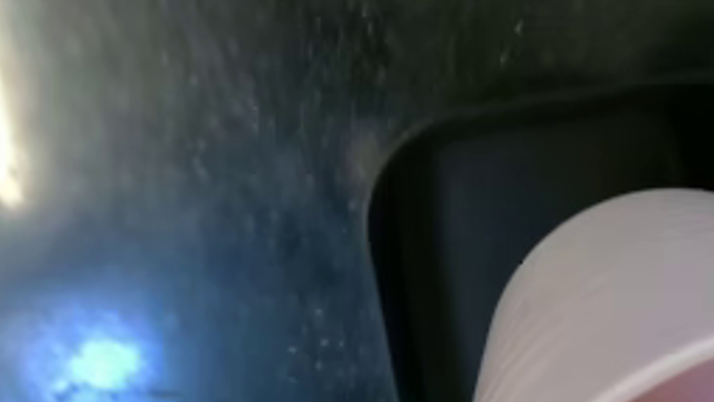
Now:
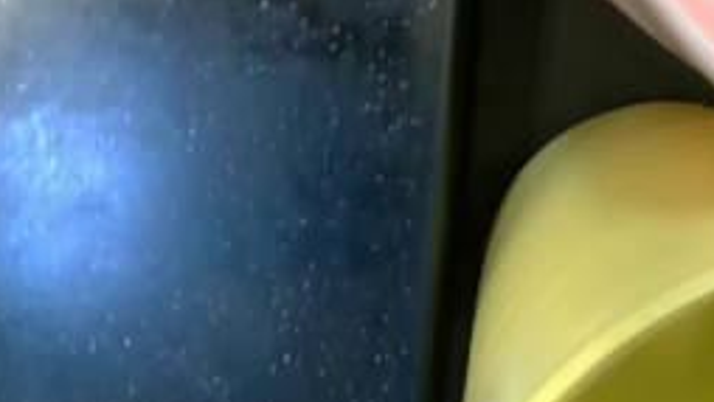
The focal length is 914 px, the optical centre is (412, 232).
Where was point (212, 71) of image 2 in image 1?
out of view
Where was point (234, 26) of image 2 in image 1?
out of view
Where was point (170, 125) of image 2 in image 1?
out of view
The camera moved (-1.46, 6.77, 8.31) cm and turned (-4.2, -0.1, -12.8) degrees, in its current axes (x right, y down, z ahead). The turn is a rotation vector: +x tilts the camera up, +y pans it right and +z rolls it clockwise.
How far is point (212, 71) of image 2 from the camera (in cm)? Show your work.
Match in image 1: out of view, so can't triangulate
Depth ≈ 15.7 cm
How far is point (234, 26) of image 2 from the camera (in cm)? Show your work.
Match in image 1: out of view, so can't triangulate
Depth ≈ 15.6 cm
